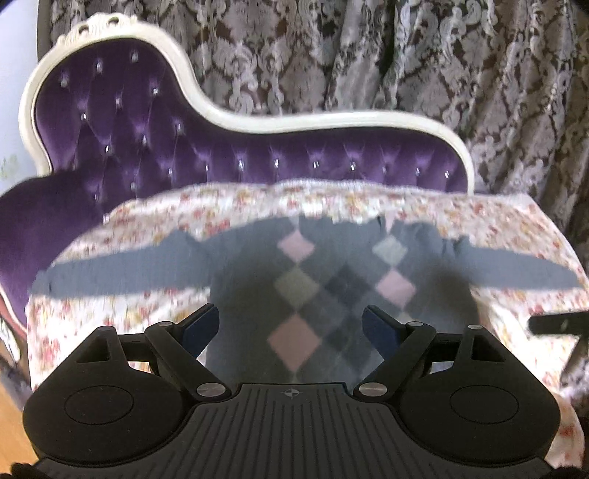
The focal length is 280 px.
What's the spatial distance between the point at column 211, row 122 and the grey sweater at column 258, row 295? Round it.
approximately 48 centimeters
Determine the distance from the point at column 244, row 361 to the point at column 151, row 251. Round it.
approximately 27 centimeters
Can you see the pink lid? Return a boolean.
false
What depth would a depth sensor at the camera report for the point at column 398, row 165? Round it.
approximately 64 centimeters
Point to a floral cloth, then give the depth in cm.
column 129, row 228, 51 centimeters
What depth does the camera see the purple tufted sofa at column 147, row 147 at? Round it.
approximately 59 centimeters
